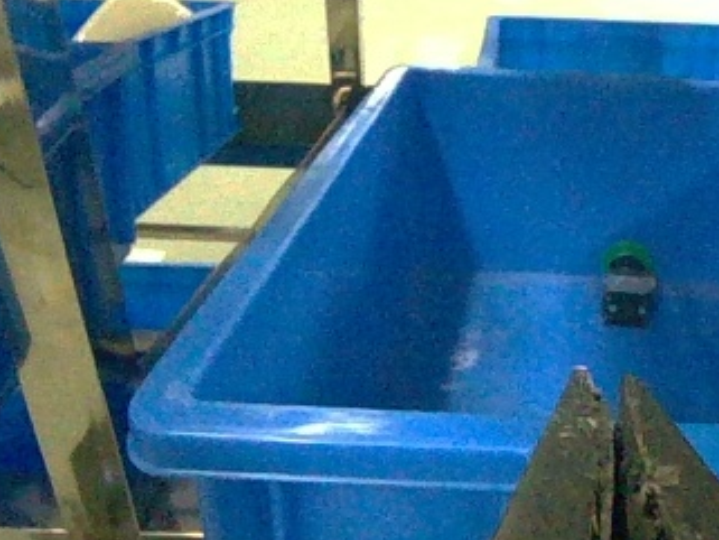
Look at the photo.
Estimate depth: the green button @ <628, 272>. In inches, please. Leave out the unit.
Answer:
26
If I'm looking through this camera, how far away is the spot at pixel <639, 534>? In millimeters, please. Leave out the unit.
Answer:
78
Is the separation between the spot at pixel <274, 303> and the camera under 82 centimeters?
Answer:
yes
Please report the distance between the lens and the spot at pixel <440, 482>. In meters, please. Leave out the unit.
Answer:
0.25
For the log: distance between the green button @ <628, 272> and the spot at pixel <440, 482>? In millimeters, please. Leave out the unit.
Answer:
459
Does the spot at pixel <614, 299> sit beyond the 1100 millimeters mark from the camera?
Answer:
no
